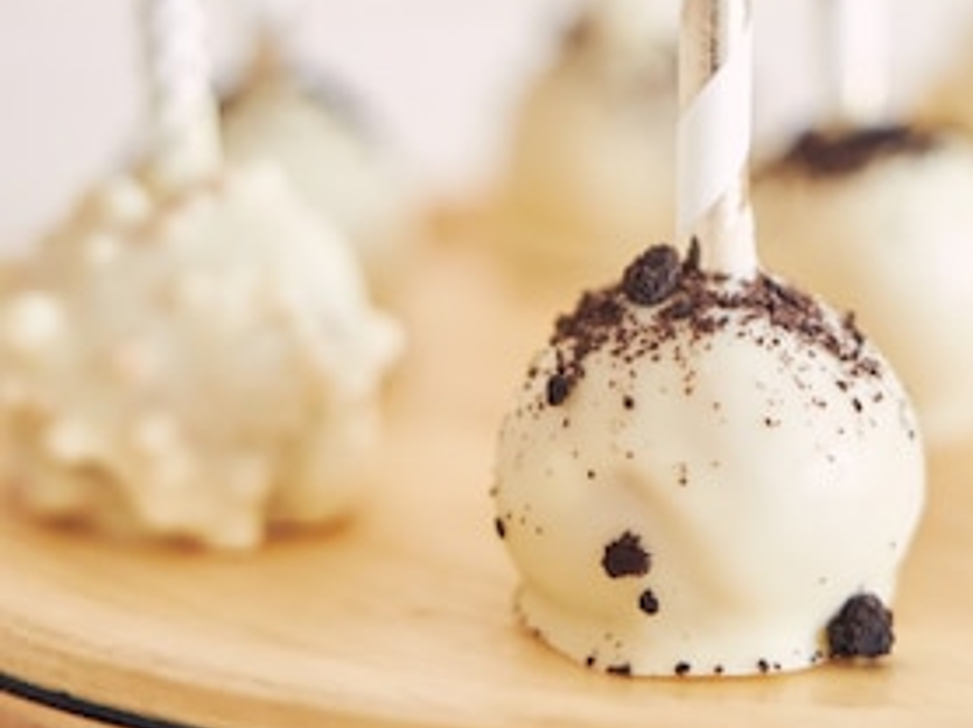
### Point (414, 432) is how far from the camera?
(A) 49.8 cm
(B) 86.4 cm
A

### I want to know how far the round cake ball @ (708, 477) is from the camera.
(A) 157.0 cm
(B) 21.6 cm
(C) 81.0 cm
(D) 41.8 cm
D

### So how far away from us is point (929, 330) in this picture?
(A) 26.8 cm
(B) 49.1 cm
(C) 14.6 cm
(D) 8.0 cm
B

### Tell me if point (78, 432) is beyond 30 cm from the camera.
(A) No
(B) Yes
B

